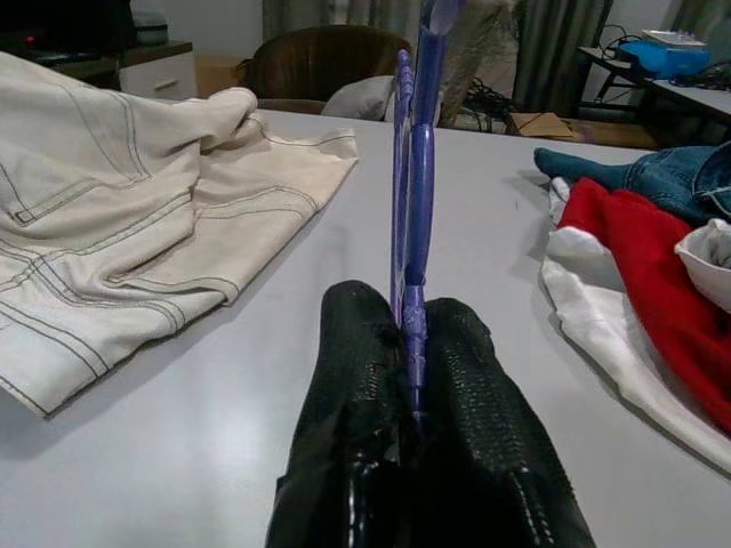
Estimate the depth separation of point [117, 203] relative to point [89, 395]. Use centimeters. roughly 10.6 cm
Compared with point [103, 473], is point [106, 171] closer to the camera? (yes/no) no
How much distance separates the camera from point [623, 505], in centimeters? roughly 19.5 cm
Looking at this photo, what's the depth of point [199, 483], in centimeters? roughly 19.3 cm
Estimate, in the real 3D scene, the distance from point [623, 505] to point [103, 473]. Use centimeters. roughly 22.0 cm
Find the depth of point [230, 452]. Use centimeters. roughly 20.6 cm
